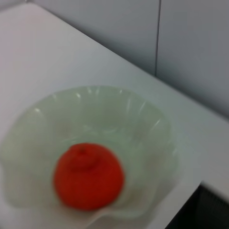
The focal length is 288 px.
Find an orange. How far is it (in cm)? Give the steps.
Pixel: (88, 177)
Endpoints: (55, 170), (123, 184)
Size in pixels = sqrt((123 - 55)^2 + (184 - 170)^2) = 69 px
True size ≈ 8.3 cm
Distance from the camera = focal length * true size / size in pixels = 288 * 8.3 / 69 = 34.6 cm
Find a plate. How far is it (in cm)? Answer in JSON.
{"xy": [138, 120], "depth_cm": 42.2}
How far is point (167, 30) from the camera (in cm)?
48.3
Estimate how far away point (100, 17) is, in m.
0.583
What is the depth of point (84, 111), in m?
0.433
